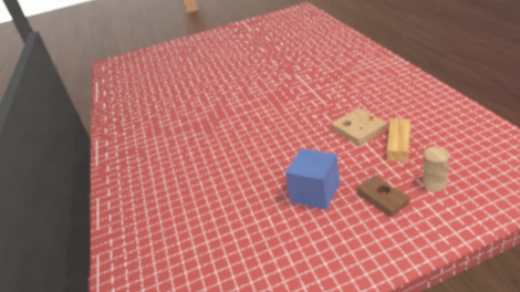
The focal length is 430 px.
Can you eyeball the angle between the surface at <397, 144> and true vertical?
Approximately 90 degrees.
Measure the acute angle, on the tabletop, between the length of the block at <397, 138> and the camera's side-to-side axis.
Approximately 72 degrees.
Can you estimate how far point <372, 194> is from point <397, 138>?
Approximately 114 mm.
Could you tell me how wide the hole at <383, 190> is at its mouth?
Approximately 17 mm.
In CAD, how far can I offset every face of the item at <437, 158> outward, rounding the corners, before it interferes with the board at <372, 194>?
Approximately 35 mm.
